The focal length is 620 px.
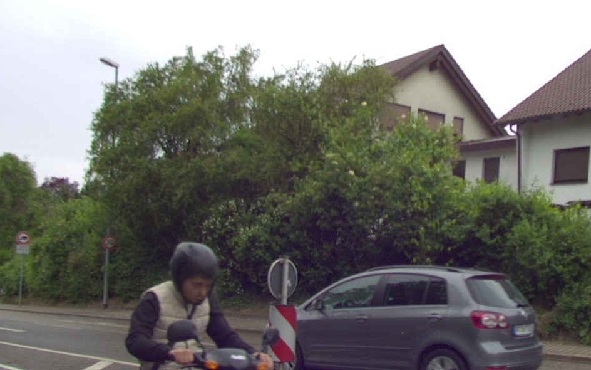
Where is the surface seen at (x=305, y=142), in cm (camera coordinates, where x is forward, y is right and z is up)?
(1956, 34, 127)

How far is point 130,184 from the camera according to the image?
23356 millimetres

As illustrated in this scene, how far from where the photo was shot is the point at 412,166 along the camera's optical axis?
1733cm

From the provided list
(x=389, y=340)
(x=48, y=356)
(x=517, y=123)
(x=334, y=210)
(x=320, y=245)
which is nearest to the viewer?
(x=389, y=340)

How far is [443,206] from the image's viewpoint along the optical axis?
1619cm

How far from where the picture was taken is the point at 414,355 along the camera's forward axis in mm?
7308

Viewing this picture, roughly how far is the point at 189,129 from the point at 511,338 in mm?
17777

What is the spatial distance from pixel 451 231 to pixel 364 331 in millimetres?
8988

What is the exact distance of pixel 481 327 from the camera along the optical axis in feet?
22.2

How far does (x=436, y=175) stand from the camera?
1671cm

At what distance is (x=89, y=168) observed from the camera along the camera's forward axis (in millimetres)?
26373

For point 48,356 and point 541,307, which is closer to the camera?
point 541,307

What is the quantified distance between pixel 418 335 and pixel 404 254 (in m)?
11.2

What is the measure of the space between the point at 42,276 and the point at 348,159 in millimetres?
20853

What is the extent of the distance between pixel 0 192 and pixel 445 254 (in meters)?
40.6

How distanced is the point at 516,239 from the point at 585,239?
1.52 m

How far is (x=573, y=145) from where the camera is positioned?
23.8m

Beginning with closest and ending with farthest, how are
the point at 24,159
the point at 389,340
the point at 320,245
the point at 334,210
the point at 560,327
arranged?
the point at 560,327 → the point at 389,340 → the point at 334,210 → the point at 320,245 → the point at 24,159

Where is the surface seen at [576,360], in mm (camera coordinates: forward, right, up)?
(6312, 2985, -1798)

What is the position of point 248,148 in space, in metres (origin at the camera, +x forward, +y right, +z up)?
(22.76, -1.67, 1.25)

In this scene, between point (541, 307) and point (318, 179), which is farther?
point (318, 179)

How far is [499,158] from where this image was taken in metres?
29.1
